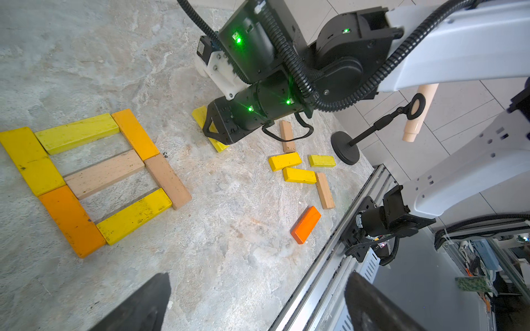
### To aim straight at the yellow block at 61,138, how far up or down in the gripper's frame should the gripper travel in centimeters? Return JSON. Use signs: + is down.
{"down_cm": -1.4}

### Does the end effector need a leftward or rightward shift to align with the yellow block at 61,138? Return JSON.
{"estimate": "left"}

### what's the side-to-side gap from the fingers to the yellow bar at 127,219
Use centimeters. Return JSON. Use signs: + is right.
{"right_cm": -17.5}

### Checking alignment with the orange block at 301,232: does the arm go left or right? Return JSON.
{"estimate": "right"}

